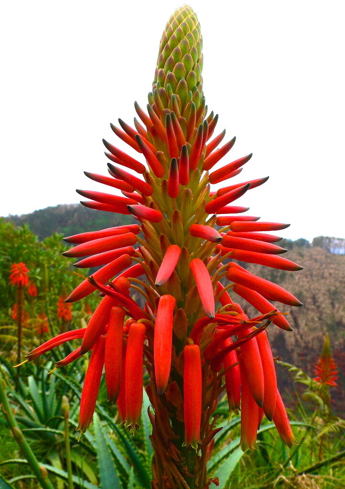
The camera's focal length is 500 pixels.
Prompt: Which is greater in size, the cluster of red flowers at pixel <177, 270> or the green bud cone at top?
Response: cluster of red flowers

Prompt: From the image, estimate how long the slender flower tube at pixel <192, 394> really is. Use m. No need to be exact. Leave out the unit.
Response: 0.03

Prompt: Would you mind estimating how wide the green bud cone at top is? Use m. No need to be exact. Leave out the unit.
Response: 0.02

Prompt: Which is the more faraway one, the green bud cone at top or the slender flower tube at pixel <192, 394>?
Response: green bud cone at top

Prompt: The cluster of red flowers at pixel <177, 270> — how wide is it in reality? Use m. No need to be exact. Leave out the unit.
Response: 0.09

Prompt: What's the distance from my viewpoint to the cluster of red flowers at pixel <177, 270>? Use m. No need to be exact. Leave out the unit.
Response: 0.19

